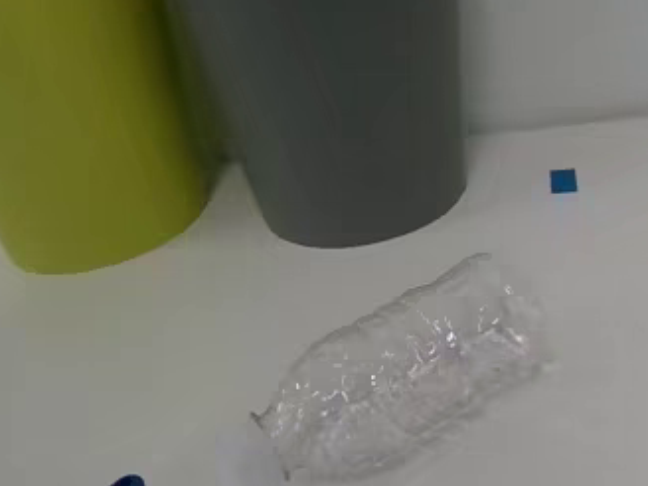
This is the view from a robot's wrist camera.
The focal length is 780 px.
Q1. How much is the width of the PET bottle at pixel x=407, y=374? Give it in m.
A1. 0.070

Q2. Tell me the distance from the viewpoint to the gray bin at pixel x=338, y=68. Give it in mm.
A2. 460

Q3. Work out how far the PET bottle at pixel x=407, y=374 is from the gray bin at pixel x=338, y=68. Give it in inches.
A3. 7.7

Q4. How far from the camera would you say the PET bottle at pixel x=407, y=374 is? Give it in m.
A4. 0.369

